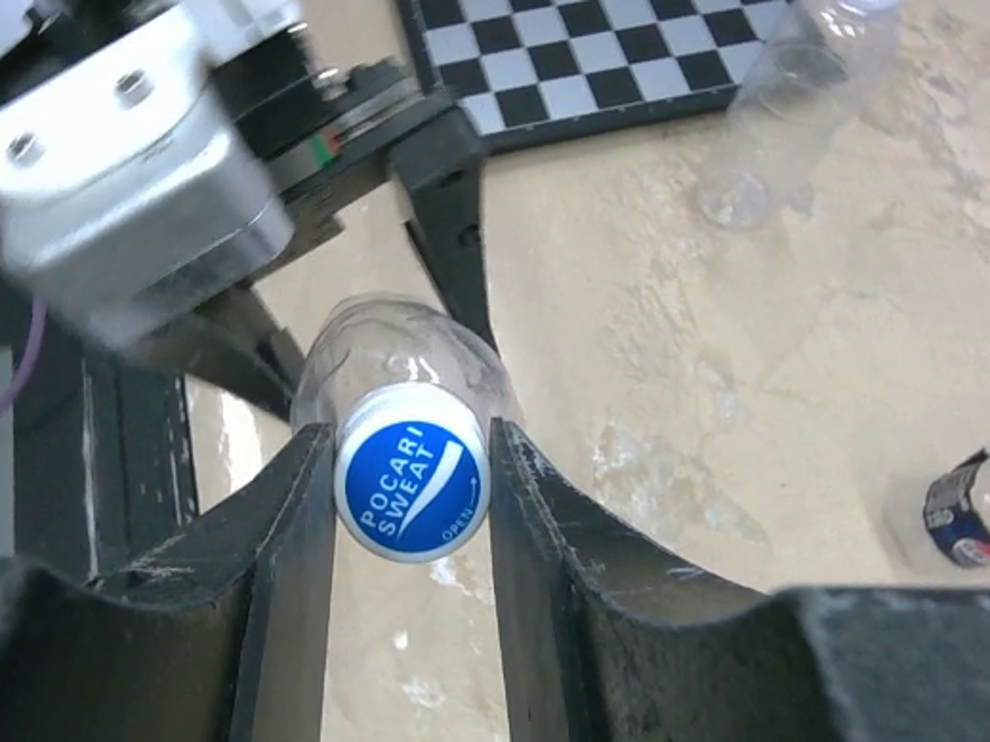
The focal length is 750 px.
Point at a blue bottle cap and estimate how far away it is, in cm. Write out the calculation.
Pixel: (412, 487)
Endpoints: (412, 384), (412, 561)
Span in pixels = 561 − 384 = 177 px
Physical span ≈ 3.2 cm
Distance = focal length × physical span ÷ span in pixels = 750 × 3.2 ÷ 177 = 13.6 cm
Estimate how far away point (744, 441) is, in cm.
47.6
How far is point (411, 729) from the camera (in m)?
0.41
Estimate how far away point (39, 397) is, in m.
0.49
